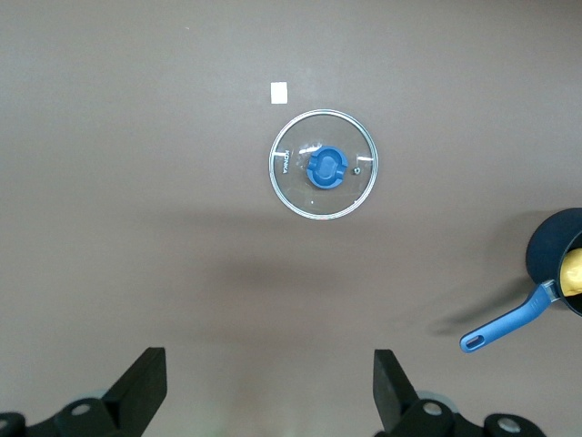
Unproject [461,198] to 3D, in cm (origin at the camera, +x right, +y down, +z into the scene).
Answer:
(27.6, -3.9, 57.8)

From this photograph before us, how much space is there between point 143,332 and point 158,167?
11.43 inches

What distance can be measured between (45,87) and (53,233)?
228mm

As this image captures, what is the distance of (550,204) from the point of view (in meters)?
0.58

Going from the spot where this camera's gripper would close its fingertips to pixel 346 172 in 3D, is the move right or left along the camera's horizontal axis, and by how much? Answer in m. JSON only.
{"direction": "right", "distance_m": 0.095}

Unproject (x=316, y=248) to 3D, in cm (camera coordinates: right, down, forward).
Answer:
(3.9, 4.4, 59.1)

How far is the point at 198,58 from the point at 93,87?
0.17m

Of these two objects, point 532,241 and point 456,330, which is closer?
point 532,241

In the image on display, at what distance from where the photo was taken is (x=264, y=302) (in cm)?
60.9

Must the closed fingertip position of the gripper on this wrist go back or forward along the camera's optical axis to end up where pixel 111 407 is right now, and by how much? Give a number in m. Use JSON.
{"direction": "back", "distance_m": 0.053}

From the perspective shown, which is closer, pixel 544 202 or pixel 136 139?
pixel 136 139

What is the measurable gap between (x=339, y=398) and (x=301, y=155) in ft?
1.47

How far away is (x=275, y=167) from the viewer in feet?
1.84

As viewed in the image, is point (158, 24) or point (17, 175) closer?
point (158, 24)

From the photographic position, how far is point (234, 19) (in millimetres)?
515

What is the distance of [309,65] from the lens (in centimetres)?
53.1

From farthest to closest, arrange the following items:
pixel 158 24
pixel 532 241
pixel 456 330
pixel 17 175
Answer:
pixel 456 330 → pixel 532 241 → pixel 17 175 → pixel 158 24

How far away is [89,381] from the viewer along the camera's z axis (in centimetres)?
63.4

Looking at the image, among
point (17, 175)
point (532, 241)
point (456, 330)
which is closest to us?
point (17, 175)

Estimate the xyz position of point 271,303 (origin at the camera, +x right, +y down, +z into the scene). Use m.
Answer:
(-0.039, 0.140, 0.609)

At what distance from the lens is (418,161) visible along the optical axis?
56.4 cm

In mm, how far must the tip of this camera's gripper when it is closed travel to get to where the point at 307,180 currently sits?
423

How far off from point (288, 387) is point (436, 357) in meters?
0.28

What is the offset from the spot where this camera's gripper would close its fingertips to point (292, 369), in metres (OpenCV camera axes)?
(0.008, 0.203, 0.473)

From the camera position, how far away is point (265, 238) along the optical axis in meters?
0.58

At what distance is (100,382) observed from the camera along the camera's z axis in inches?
24.99

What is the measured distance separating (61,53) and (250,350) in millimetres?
559
